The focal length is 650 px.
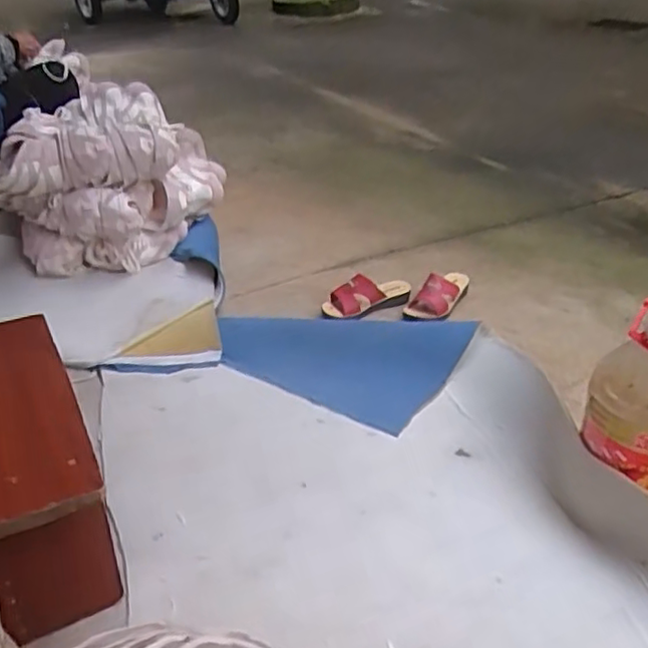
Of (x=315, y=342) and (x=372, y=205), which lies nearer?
(x=315, y=342)

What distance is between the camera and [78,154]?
4.844 feet

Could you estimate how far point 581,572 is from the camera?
2.968 ft

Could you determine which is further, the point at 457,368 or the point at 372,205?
the point at 372,205

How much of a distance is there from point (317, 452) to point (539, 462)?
35.9 centimetres

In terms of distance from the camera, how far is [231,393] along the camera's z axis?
126.9cm

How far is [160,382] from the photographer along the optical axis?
131.0 cm

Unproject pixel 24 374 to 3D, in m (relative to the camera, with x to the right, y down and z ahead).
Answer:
(-0.406, 0.068, 0.898)

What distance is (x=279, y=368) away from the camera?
1359 mm

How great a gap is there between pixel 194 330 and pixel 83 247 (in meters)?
0.43

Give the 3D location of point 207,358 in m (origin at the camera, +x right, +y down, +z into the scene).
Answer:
(-0.243, 0.072, 1.371)

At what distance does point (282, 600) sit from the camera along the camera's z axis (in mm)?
889

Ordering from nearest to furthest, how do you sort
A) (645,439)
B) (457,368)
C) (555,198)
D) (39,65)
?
1. (645,439)
2. (457,368)
3. (39,65)
4. (555,198)

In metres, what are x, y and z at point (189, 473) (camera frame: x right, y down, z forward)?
(-0.223, 0.248, 1.096)

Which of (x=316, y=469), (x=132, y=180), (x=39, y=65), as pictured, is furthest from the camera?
(x=39, y=65)

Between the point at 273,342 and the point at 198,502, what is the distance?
43.3cm

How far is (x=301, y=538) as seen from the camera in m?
0.97

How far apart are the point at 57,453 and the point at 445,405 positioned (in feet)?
2.19

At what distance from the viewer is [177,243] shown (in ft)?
5.49

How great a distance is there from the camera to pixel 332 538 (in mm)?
970

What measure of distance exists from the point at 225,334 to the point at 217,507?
46.3 centimetres

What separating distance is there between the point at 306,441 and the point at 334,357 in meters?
0.25

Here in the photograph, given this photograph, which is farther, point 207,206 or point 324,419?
point 207,206
